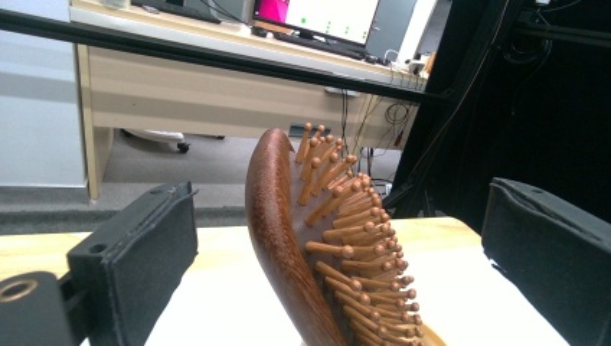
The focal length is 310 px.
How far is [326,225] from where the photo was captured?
0.304 feet

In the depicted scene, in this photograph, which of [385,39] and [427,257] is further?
[385,39]

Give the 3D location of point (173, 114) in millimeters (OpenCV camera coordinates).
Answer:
(-528, -232, 1240)

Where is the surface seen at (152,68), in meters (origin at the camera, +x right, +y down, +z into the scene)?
(-0.557, -0.377, 1.122)

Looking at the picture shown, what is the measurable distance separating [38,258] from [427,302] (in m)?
0.405

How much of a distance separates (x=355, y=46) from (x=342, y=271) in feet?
5.663

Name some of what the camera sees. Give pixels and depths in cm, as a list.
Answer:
- desk [216,80]: 122.0 cm
- black frame bar [216,54]: 88.1 cm
- brush [303,238]: 8.6 cm

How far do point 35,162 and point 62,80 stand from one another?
330 mm

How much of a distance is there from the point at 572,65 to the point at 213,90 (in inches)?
51.13

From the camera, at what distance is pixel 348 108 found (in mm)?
1493

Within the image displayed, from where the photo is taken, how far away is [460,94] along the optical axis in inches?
48.60

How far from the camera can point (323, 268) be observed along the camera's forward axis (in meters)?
0.085

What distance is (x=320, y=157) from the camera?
0.327 feet

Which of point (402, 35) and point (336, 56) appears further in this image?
point (402, 35)

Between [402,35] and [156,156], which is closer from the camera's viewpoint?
[156,156]

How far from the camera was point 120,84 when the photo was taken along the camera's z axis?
1.116 metres

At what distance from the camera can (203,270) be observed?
31.8cm

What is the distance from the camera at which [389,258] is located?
0.094 m
